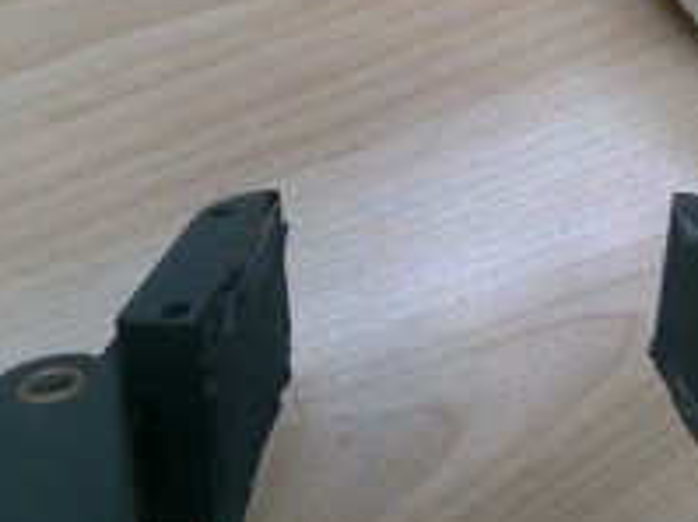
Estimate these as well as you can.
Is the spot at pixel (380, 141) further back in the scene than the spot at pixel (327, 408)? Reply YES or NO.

YES.

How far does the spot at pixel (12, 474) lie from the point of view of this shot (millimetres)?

63 mm.

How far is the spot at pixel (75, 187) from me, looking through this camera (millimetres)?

145 mm.

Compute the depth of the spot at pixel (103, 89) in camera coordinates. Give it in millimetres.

155 mm.

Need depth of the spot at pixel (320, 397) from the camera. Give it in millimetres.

130 mm.

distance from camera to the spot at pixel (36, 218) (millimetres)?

142 mm.

